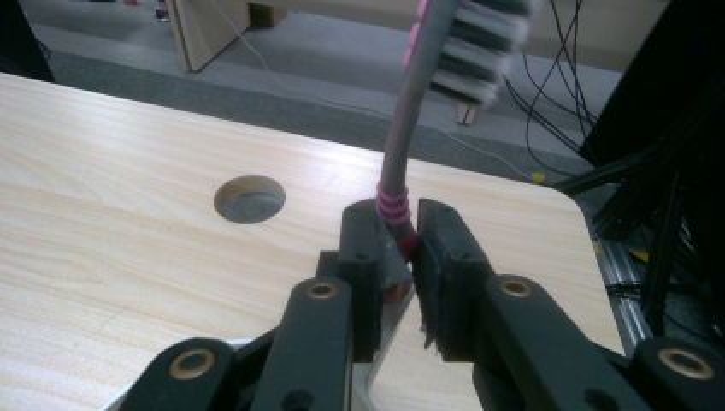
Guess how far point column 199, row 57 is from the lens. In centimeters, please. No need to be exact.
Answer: About 162 centimeters
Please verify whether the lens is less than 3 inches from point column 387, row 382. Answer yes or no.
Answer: No
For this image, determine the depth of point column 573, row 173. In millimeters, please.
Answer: About 1347 millimeters
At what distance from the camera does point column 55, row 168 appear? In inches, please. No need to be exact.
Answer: About 11 inches
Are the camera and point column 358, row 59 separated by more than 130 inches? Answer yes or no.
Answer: No
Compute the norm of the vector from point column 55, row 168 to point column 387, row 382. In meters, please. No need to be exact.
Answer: About 0.28 meters
